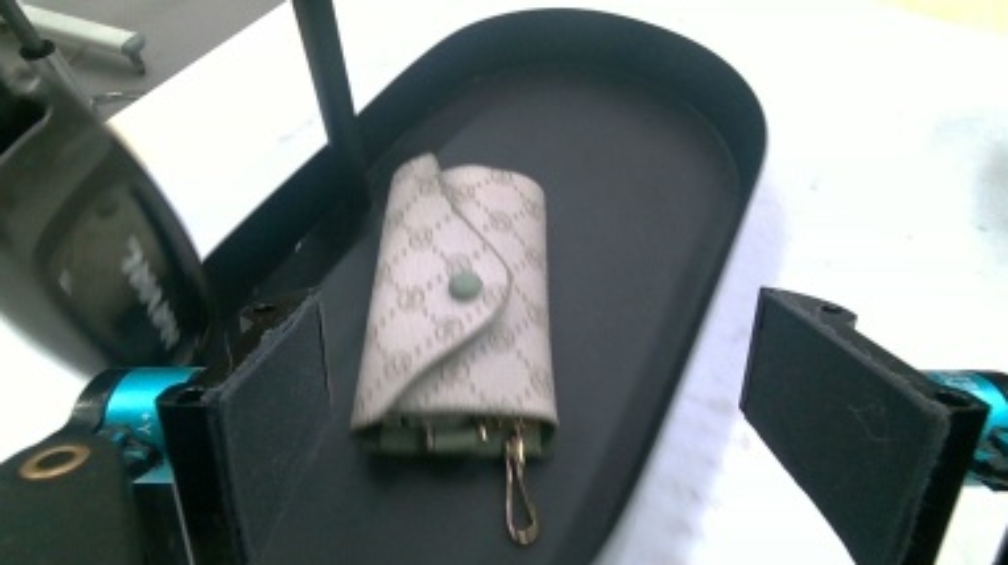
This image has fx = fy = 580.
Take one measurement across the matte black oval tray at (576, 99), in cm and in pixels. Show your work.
True size ≈ 16.0 cm
Edge pixels: (222, 246), (664, 418)
Size in pixels = √((664 − 222)² + (418 − 246)²) = 474 px
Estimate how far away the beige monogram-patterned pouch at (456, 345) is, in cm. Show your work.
True size ≈ 5.7 cm
Edge pixels: (368, 331), (551, 362)
Size in pixels = √((551 − 368)² + (362 − 331)²) = 186 px
Depth = focal length × true size ÷ size in pixels = 580 × 5.7 ÷ 186 = 17.8 cm
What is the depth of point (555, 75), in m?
0.294
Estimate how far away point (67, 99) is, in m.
0.107
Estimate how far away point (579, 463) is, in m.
0.182
